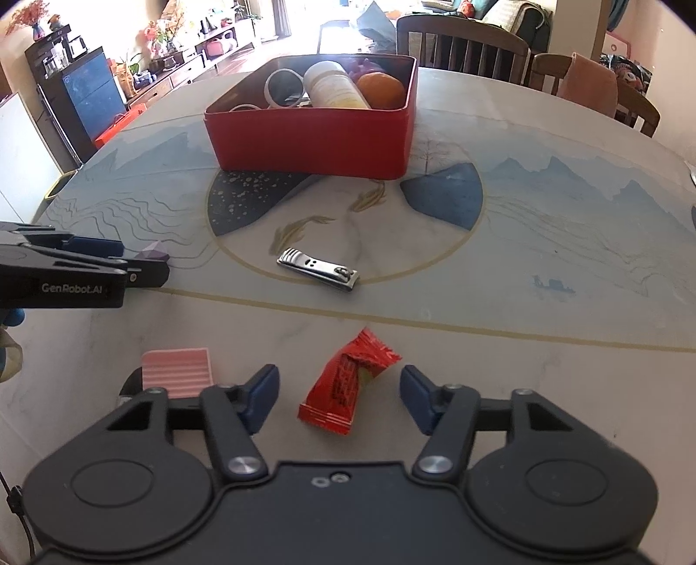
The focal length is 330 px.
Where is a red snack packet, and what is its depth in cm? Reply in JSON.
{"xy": [348, 387], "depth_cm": 14.2}
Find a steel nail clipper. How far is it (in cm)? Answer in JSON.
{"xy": [318, 270], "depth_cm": 20.1}
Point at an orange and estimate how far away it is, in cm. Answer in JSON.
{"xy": [381, 89], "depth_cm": 26.1}
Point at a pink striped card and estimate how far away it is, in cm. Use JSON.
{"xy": [176, 372], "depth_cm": 16.0}
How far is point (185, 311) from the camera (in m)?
0.20
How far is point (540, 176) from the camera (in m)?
0.26
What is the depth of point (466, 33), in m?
0.75
